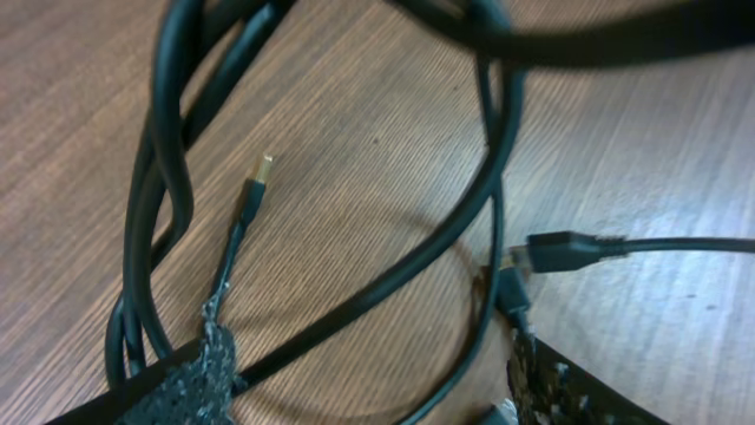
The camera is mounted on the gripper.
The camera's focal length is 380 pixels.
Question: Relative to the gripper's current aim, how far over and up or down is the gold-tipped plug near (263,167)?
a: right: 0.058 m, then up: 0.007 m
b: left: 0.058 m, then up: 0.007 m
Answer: b: left: 0.058 m, then up: 0.007 m

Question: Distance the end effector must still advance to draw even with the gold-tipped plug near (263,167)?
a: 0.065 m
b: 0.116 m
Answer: b: 0.116 m

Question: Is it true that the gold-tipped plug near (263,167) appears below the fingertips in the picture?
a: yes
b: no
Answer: b: no

